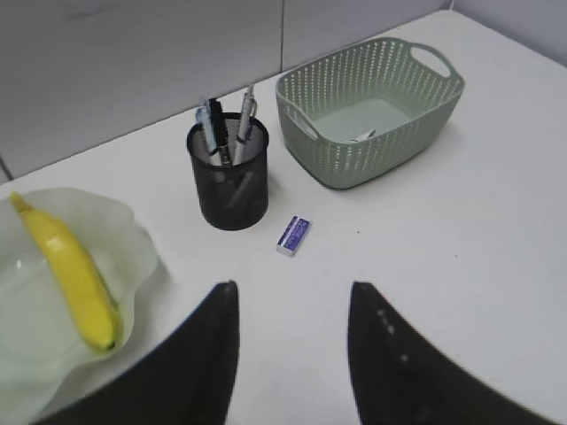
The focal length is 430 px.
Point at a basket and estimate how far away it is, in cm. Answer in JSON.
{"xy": [367, 88], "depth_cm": 61.3}
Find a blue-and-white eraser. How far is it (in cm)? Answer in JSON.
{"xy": [292, 238], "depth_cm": 45.6}
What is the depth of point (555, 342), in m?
0.398
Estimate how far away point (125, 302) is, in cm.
37.1
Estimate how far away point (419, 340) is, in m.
0.087
